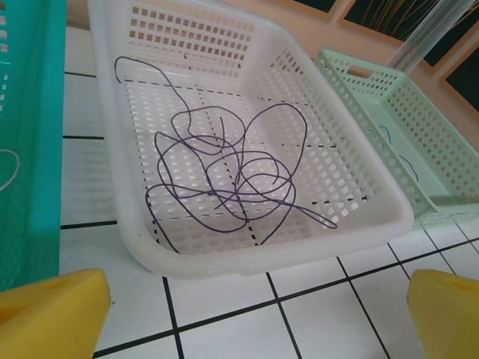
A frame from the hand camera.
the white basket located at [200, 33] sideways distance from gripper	7.5 centimeters left
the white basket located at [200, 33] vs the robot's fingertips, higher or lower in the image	higher
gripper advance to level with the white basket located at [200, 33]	39.1 centimeters
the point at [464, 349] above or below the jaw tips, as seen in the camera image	below
